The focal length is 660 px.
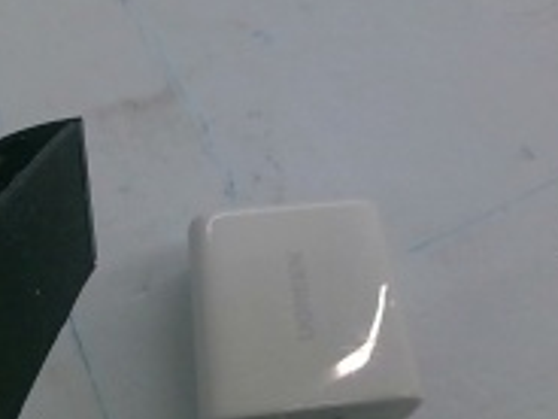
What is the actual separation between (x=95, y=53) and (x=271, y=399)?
0.434 feet

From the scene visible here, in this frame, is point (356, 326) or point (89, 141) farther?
point (89, 141)

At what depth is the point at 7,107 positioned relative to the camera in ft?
0.646

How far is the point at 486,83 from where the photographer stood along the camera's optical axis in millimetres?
216

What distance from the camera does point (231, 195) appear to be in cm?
18.6

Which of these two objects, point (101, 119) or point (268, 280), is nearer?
point (268, 280)

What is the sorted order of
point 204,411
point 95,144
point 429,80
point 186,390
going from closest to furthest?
point 204,411, point 186,390, point 95,144, point 429,80

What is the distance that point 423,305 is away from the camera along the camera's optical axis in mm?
173

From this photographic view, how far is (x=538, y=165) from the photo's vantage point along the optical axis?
200 mm

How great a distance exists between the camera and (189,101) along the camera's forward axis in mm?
202

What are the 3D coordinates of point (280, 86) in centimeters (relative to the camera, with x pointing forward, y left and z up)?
(20.8, 0.0, 4.0)

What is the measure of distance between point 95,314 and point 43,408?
0.024 m

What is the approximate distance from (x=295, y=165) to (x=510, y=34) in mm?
98

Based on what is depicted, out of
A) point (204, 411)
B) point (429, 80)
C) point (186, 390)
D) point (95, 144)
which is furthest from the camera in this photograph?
point (429, 80)

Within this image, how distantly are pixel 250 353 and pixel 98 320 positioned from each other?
5.0 cm

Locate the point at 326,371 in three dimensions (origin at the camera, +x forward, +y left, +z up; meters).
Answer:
(0.132, -0.009, -0.032)

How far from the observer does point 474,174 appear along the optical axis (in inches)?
7.71

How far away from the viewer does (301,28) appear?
222 mm

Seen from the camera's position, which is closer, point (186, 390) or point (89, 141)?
point (186, 390)

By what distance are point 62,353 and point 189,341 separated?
3.0cm

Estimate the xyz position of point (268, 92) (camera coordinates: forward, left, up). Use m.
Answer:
(0.206, 0.003, 0.037)

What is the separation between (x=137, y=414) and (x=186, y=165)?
0.070 m

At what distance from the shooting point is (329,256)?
0.481 ft
